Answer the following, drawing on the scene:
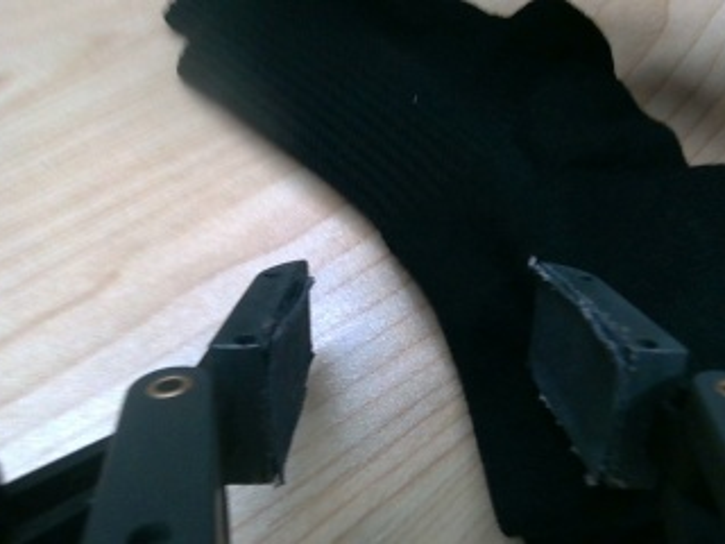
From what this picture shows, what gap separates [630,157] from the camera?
0.12 meters

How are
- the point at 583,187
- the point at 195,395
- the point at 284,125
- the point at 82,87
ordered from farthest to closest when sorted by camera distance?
the point at 82,87 → the point at 284,125 → the point at 583,187 → the point at 195,395

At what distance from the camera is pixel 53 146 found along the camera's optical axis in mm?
148

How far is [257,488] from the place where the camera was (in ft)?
0.33

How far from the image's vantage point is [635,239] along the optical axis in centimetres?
10.6

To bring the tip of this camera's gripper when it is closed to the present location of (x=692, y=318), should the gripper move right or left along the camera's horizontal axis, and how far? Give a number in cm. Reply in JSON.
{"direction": "right", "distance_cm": 5.3}

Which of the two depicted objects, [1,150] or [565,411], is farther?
[1,150]

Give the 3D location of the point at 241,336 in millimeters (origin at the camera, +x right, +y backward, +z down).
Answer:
(-18, -72, 9)

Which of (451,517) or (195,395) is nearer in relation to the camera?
(195,395)

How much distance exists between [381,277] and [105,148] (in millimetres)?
93

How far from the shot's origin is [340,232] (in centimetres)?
13.1

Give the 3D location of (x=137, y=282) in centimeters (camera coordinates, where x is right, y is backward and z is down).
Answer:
(-5.6, -12.4, 0.3)

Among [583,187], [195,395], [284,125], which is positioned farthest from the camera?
[284,125]

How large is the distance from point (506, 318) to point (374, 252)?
0.04 m

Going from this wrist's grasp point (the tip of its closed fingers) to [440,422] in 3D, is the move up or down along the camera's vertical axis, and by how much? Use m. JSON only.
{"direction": "down", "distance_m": 0.025}

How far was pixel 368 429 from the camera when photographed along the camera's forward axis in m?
0.10

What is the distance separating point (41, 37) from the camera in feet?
0.57

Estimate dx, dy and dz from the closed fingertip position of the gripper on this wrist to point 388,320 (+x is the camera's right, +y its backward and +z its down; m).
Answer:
(-0.006, -0.005, 0.004)

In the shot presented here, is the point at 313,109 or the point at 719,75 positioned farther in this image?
the point at 719,75

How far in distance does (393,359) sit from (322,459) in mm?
27

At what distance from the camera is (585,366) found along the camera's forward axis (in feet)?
0.25

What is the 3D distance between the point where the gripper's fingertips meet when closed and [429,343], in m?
0.009

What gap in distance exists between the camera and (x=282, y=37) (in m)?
0.15

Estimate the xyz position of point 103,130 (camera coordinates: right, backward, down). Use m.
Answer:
(-0.079, -0.152, -0.043)

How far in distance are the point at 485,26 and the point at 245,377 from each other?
0.14 m

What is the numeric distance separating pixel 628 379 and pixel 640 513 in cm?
2.7

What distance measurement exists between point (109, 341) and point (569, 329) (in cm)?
10.1
